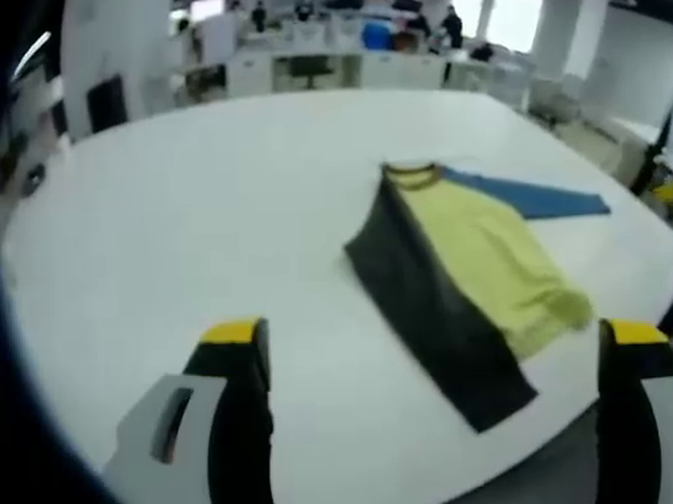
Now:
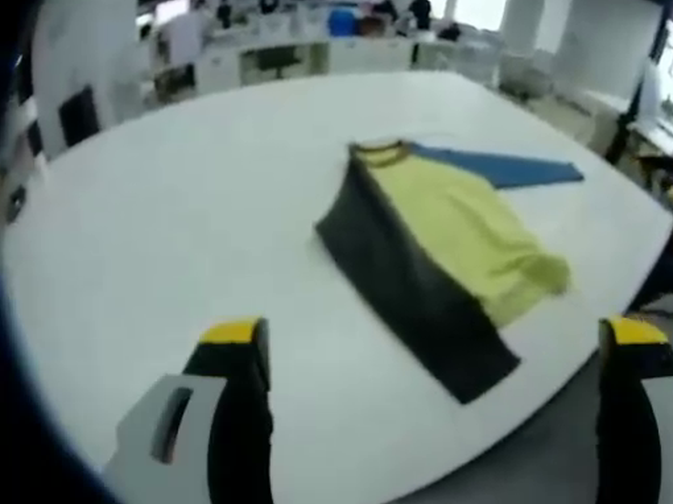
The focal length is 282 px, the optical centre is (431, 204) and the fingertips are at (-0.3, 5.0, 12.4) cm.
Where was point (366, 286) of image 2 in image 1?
[392, 313]
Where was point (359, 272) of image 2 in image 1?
[387, 298]
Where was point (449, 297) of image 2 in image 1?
[472, 326]
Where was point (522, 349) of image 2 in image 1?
[540, 382]
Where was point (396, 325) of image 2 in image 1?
[420, 352]
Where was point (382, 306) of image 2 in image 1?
[407, 334]
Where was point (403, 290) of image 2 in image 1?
[430, 320]
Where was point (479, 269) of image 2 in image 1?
[506, 302]
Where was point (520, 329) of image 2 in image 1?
[540, 362]
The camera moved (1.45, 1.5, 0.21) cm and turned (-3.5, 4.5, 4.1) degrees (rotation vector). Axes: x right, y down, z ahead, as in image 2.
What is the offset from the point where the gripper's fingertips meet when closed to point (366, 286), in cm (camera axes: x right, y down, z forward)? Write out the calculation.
In image 1: (392, 313)
Lens distortion: too large to triangulate
Depth ≈ 31.6 cm
Right of the camera ≈ -7.8 cm
Down from the camera ≈ 9.7 cm
Offset = (right, down, depth) - fingertips = (-7.8, 9.7, 31.6) - (-0.3, 5.0, 12.4) = (-7.5, 4.7, 19.2) cm
Between the fingers? no
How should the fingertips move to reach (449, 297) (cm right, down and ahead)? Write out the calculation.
In image 1: (472, 326)
Lens distortion: too large to triangulate
Depth ≈ 31.3 cm
Right of the camera ≈ 2.0 cm
Down from the camera ≈ 10.8 cm
Offset = (right, down, depth) - fingertips = (2.0, 10.8, 31.3) - (-0.3, 5.0, 12.4) = (2.3, 5.8, 18.9) cm
Between the fingers? no
